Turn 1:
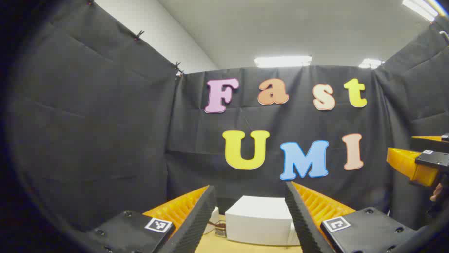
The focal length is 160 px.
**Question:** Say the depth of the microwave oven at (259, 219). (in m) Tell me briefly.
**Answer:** Somewhere near 0.60 m.

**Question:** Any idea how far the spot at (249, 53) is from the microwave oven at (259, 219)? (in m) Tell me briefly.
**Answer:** Roughly 3.34 m in a straight line.

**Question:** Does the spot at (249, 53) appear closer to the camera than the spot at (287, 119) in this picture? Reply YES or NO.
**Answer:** NO

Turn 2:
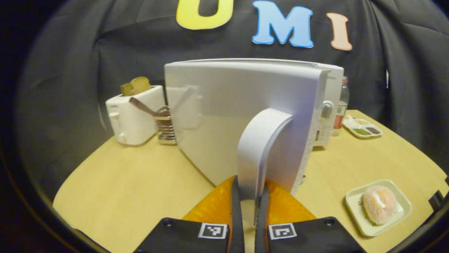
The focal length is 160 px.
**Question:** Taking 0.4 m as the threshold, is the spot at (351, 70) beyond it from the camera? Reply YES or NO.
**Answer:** YES

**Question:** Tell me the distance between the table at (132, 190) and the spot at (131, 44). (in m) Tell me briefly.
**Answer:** I get 0.82 m.

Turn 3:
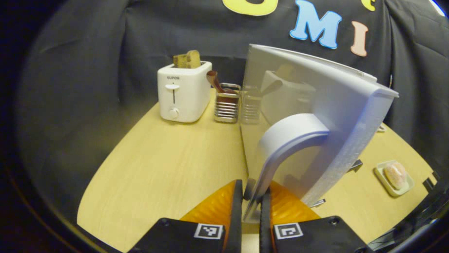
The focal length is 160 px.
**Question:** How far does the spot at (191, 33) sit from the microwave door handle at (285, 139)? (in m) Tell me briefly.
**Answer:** It comes to 0.81 m.

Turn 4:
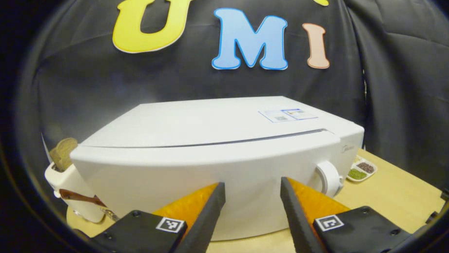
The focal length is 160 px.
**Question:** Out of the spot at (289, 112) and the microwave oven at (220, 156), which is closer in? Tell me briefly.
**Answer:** The microwave oven at (220, 156) is nearer the lens.

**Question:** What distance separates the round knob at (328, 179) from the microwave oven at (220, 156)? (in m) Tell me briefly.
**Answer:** It's about 0.14 m.

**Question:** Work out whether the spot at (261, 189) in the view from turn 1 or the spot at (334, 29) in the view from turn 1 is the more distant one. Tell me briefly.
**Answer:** It's the spot at (334, 29) in the view from turn 1.

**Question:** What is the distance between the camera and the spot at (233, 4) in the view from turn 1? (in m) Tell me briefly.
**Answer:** Maybe 1.71 m.

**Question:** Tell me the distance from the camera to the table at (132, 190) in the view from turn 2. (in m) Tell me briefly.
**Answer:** Maybe 0.29 m.

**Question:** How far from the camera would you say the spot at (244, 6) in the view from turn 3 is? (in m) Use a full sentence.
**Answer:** The camera is 0.58 m from the spot at (244, 6) in the view from turn 3.

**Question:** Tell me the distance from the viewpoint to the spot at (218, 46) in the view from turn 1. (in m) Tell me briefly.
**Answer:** The depth is 2.89 m.

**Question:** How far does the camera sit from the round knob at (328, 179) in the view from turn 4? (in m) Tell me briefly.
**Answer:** I'd estimate 0.15 m.

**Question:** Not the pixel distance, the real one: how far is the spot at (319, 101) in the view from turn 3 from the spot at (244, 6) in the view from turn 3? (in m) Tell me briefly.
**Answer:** Around 0.85 m, point to point.

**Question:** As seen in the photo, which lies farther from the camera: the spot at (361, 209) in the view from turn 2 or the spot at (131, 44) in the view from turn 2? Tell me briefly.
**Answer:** Farther: the spot at (131, 44) in the view from turn 2

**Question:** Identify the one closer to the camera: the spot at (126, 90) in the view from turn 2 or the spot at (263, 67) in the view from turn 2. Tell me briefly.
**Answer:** Closer: the spot at (263, 67) in the view from turn 2

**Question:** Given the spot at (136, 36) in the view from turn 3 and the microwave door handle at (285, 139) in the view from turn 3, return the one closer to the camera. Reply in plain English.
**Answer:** The microwave door handle at (285, 139) in the view from turn 3, by the look of it.

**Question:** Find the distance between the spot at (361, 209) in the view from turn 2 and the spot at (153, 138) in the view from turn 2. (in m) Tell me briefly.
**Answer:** Estimated: 0.64 m.

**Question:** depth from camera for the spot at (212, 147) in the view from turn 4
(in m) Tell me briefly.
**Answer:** Looks like 0.17 m.

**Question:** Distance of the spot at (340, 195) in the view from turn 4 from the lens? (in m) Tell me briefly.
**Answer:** The depth is 0.33 m.

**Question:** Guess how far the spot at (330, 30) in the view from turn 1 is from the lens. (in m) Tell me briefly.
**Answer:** 1.72 m.

